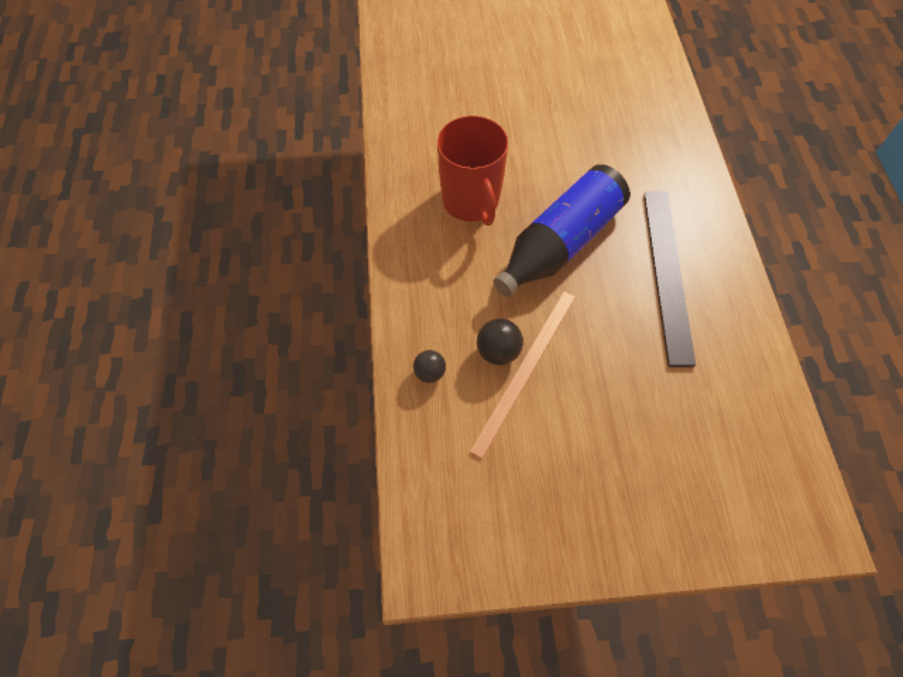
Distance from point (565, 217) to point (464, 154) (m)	0.18
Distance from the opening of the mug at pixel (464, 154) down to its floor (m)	0.11
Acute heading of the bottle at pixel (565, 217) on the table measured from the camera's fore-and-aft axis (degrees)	43
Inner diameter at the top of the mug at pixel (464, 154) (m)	0.09
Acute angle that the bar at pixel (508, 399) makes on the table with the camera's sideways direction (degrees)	60
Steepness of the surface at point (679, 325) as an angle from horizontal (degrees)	0
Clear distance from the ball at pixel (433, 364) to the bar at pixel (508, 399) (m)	0.07
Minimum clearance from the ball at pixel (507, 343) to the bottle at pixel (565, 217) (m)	0.04
